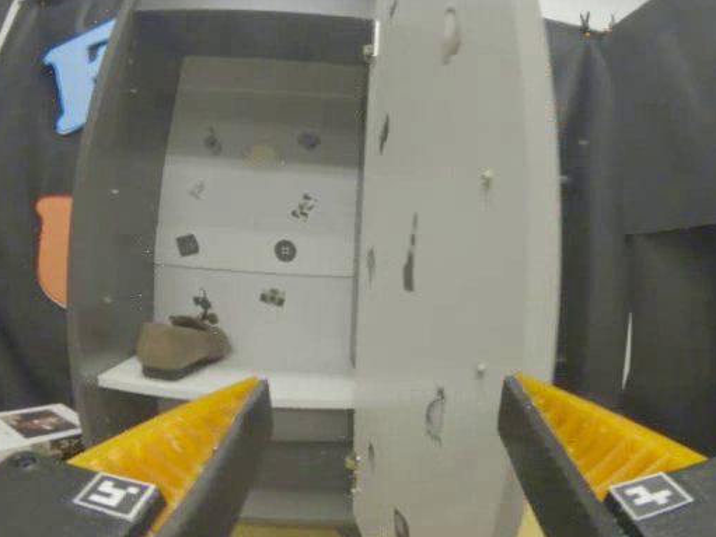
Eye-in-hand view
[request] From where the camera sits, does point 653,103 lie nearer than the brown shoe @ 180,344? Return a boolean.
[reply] false
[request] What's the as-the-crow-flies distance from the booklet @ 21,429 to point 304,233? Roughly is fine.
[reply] 71 cm
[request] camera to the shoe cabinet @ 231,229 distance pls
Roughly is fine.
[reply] 77 cm
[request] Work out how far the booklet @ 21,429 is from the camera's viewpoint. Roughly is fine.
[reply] 64 cm
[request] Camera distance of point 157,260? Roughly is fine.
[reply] 76 cm
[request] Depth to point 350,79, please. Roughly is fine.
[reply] 79 cm
